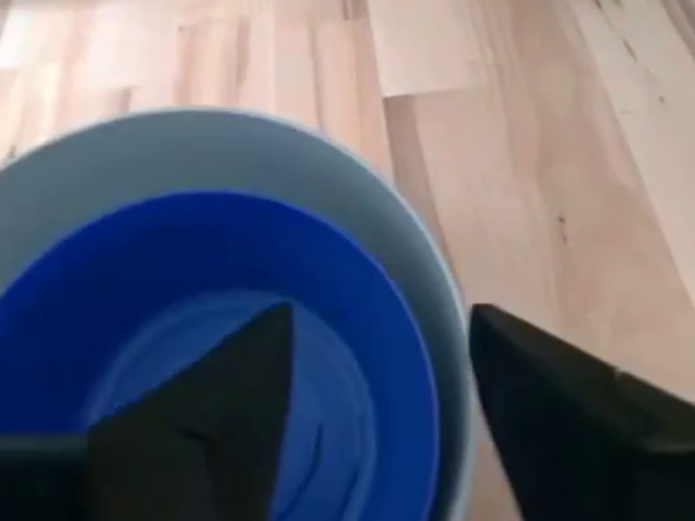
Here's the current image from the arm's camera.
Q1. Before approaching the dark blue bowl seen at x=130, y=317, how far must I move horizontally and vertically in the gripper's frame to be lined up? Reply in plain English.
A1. Aligning the claw with the dark blue bowl seen at x=130, y=317 in gripper coordinates takes 2.9 inches left and 1.0 inches down.

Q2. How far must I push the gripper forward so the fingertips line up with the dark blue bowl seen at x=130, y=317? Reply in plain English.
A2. The dark blue bowl seen at x=130, y=317: 2.1 inches.

